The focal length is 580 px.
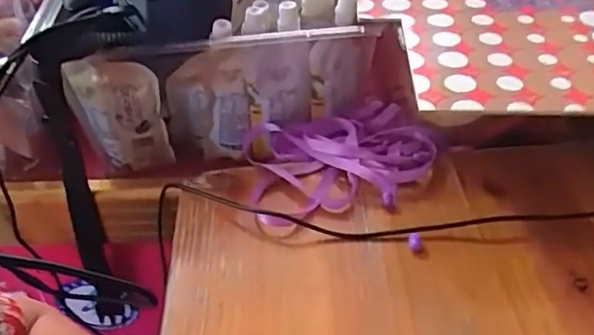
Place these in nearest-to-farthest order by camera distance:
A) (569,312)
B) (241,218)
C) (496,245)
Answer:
1. (569,312)
2. (496,245)
3. (241,218)

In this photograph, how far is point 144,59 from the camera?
1.545 feet

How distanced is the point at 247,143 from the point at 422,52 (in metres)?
0.191

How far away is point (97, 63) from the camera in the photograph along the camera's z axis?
480 millimetres

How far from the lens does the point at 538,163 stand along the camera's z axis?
464 millimetres

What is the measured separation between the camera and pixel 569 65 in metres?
0.407

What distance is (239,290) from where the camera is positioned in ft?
1.325

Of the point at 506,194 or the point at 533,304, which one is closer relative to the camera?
the point at 533,304

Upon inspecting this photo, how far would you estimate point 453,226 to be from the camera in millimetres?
424

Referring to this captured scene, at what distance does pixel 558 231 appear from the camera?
41.6 centimetres

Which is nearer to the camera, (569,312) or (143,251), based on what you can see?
(569,312)

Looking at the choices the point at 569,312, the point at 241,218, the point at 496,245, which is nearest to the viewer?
the point at 569,312

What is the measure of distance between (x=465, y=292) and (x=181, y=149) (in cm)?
31.2

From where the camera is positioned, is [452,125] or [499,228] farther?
[452,125]

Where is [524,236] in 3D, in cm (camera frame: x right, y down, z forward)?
(16.1, 4.8, 41.7)

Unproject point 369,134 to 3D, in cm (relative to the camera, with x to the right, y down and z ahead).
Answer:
(6.5, -3.0, 52.1)

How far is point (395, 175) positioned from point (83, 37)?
10.48 inches

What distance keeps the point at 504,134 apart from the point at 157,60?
294 millimetres

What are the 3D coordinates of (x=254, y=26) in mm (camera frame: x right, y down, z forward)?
(-36, -120, 491)

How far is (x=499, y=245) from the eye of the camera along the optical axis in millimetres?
415

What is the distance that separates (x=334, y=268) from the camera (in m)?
0.415

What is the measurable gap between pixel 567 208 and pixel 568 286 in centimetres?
6.3

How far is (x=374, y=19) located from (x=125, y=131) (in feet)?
0.791
